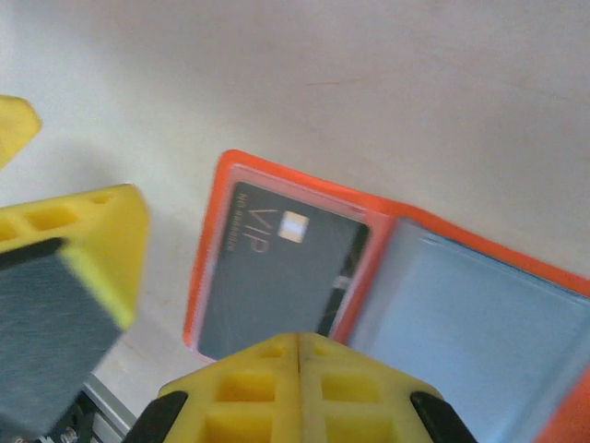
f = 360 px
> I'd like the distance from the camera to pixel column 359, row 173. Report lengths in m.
I'd estimate 0.142 m.
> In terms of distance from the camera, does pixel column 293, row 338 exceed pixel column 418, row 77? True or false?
false
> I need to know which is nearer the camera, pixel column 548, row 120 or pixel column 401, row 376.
It looks like pixel column 401, row 376 is nearer.
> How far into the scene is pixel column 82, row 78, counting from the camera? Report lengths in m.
Around 0.219 m.
